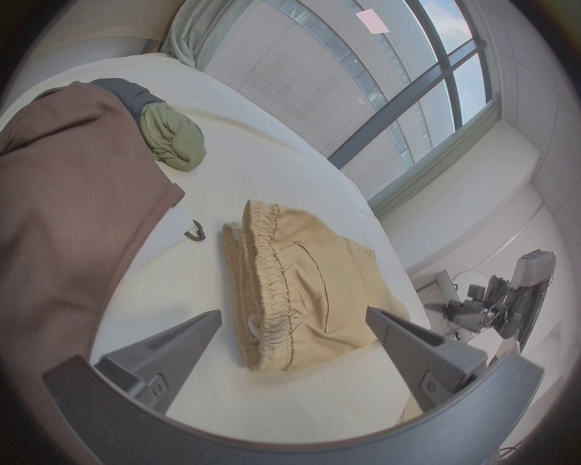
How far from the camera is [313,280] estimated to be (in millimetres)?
157

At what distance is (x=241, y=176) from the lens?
0.861ft

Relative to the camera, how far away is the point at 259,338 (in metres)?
0.113

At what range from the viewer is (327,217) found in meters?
0.422

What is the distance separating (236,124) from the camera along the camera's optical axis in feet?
1.191

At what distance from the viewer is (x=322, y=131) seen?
1.181 m

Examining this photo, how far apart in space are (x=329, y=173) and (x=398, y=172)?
1.313 meters

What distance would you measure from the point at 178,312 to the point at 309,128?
4.641 ft

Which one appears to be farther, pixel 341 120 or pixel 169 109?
pixel 341 120

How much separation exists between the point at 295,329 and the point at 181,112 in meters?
0.425

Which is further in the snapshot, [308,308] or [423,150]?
[423,150]

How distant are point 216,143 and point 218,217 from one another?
186 mm

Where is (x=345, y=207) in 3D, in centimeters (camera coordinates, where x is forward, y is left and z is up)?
(62.4, -22.7, 10.5)

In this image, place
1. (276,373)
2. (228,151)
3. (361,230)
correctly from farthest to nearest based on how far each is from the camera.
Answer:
(361,230), (228,151), (276,373)

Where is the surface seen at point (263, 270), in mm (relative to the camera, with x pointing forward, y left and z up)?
(128, 22, -31)

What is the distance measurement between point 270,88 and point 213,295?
127.3cm

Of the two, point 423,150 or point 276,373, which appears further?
point 423,150

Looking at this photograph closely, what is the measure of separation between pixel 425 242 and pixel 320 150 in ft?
5.275

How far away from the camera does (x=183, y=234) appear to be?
139mm

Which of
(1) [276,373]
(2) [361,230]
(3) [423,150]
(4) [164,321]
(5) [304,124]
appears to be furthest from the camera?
(3) [423,150]

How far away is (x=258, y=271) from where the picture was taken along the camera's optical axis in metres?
0.125

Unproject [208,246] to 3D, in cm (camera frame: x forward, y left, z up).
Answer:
(15.7, 8.7, -1.4)

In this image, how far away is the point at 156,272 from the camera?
0.106 m
